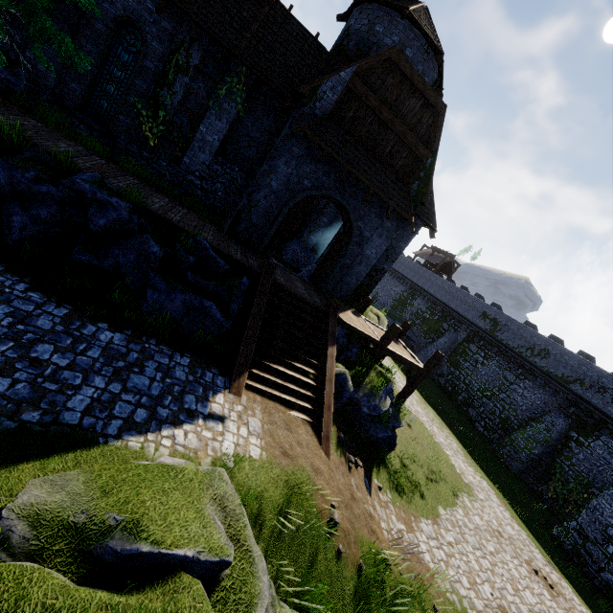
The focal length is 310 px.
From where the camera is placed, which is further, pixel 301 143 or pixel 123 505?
pixel 301 143

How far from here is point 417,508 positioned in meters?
11.9

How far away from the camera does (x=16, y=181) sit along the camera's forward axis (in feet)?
22.8

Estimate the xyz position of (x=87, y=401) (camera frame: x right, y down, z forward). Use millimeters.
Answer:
(-3718, 1619, 5207)

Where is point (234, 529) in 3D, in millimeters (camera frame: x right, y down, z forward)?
(-1093, 3366, 4633)

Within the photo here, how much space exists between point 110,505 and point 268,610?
9.03 ft

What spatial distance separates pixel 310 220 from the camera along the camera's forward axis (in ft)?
76.7

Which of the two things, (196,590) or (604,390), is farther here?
(604,390)

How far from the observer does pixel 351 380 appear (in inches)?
443

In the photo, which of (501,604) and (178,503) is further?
(501,604)

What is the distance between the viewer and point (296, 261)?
71.3ft

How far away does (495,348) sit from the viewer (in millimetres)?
31344

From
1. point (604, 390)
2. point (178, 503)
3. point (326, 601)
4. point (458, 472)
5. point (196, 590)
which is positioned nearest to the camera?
point (196, 590)

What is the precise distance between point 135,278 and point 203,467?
5077 millimetres

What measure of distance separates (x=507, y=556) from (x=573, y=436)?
51.7 ft

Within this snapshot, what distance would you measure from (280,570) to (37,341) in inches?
239

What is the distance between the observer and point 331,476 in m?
8.12

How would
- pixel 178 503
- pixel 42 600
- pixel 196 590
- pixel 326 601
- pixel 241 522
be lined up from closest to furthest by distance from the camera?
pixel 42 600
pixel 196 590
pixel 178 503
pixel 241 522
pixel 326 601

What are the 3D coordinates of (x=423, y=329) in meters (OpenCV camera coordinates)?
(15.49, 2.97, 40.47)

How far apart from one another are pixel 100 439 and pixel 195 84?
45.0ft

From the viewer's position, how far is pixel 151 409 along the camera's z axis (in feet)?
19.2

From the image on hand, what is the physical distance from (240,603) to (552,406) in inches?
1189

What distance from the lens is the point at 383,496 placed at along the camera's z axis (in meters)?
11.1
